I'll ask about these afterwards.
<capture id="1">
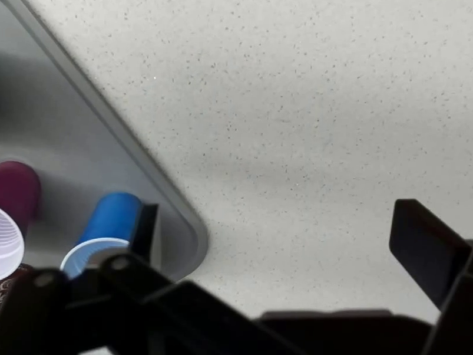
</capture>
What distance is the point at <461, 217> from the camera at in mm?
576
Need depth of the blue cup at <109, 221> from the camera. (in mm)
423
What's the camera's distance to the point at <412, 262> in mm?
153
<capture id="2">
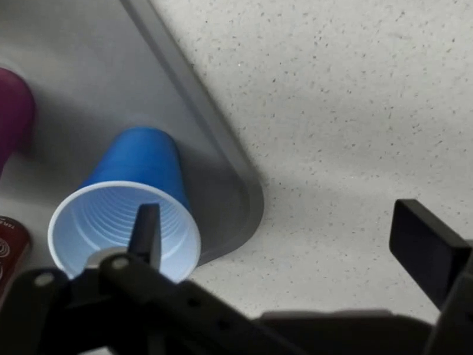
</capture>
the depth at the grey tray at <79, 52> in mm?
313
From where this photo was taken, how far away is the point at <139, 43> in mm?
314
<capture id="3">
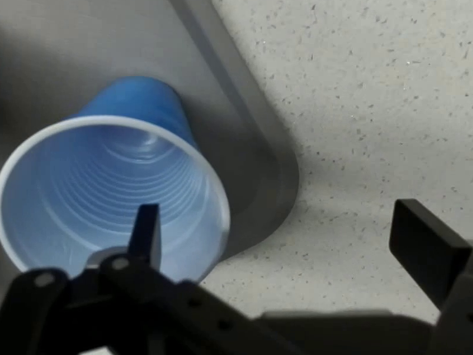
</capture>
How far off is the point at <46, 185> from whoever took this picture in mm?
188
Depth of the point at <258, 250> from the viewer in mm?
330
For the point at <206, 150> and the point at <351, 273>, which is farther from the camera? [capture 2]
point at <351, 273>
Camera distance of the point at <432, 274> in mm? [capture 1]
141
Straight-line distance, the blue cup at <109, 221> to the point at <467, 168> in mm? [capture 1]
425
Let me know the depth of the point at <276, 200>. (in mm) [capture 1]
531
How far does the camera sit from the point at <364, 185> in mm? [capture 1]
537
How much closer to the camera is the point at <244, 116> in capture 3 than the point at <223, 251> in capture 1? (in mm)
283
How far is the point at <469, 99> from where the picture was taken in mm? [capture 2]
358
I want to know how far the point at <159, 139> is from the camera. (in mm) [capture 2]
327
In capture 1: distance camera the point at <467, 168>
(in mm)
545
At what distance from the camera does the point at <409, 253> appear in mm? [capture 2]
155
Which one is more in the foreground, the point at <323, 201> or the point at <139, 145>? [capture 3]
point at <139, 145>
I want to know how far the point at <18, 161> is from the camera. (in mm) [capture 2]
353
